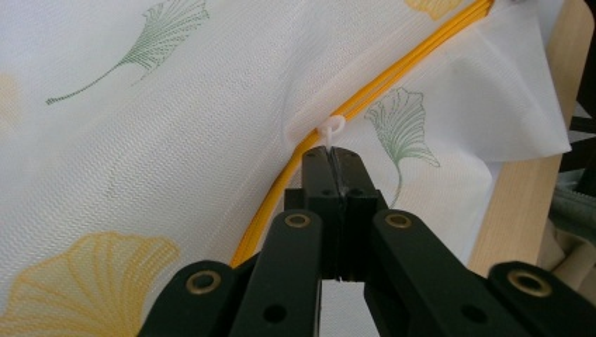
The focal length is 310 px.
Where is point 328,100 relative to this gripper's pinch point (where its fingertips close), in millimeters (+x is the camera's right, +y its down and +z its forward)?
(2, -30, 13)

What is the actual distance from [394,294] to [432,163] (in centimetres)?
11.7

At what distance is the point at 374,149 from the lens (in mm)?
153

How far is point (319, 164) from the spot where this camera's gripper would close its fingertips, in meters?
0.014

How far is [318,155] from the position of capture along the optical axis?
0.106 metres

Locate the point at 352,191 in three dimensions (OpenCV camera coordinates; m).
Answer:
(0.015, 0.006, 0.083)

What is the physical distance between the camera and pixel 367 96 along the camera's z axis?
0.143 meters

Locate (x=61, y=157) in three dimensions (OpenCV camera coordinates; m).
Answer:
(-0.086, -0.004, 0.109)

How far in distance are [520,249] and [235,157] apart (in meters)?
0.190

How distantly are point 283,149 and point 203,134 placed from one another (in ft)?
0.101

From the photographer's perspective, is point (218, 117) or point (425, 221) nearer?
point (218, 117)

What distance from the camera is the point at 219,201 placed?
0.103 metres

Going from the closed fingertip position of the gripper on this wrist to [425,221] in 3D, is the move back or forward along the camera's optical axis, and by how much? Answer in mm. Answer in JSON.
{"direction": "forward", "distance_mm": 47}

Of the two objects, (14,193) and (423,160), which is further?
(423,160)

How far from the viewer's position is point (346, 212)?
80 millimetres

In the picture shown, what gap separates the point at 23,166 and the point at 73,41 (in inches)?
2.02

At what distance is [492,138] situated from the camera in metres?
0.176

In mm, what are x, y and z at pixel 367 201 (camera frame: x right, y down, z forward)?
(18, 9, 80)

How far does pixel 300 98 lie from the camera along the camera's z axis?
12.0cm

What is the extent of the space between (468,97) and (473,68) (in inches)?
0.62

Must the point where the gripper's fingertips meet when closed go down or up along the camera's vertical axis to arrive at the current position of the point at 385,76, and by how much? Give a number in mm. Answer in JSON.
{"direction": "up", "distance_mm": 47}

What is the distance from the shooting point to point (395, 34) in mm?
142

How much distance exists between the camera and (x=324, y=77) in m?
0.125

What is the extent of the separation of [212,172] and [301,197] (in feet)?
0.105
